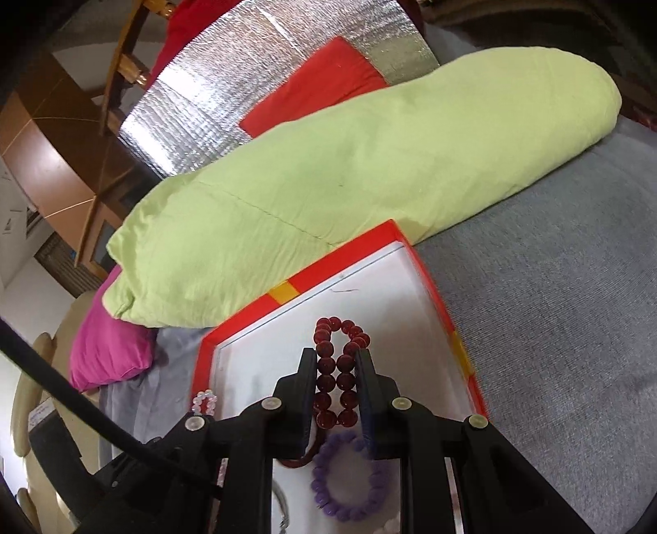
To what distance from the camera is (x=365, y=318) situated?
19.1 centimetres

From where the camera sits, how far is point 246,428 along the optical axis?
0.208ft

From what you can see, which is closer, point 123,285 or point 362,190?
point 362,190

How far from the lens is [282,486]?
0.466ft

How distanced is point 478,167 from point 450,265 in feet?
0.277

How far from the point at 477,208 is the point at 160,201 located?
47.9 cm

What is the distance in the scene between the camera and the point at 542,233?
138mm

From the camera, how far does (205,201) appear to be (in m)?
0.235

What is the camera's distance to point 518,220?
158mm

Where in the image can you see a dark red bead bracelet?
(335,369)

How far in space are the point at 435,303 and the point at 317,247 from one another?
0.409 feet

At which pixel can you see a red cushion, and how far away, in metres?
[316,86], 0.509 metres

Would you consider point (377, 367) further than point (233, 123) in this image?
No

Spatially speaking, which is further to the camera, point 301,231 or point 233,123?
point 233,123

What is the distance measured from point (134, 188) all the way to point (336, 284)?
93.3cm

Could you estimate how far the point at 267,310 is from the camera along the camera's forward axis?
259 millimetres

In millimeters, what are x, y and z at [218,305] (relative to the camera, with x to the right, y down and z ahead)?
(-143, 20, 294)

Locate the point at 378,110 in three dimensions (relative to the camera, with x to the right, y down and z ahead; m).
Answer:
(0.041, -0.162, 0.184)

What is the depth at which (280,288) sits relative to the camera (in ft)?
0.792
